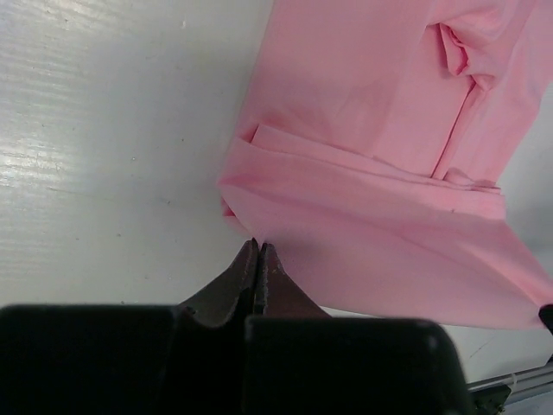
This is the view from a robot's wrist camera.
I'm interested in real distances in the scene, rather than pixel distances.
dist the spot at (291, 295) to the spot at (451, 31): 9.3 in
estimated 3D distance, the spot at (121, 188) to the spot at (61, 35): 3.1 in
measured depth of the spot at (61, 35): 6.1 in
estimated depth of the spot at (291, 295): 3.5 in
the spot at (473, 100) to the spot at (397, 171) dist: 3.3 in
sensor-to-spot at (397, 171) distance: 10.3 in
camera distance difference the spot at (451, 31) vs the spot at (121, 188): 1.5 in
